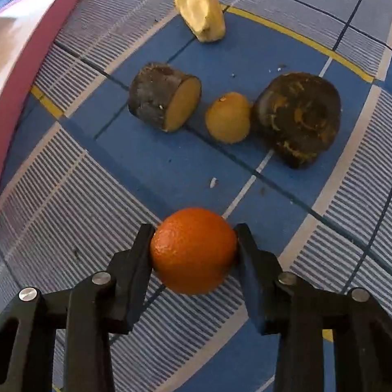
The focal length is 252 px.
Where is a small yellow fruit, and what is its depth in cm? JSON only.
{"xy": [229, 117], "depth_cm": 12.5}
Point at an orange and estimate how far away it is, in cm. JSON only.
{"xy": [194, 251], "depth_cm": 9.1}
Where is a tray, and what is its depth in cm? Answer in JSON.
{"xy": [7, 107], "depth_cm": 15.8}
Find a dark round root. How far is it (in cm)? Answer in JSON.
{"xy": [299, 119], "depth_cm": 11.3}
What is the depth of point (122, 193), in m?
0.141
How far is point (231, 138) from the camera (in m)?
0.129
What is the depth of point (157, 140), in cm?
14.9
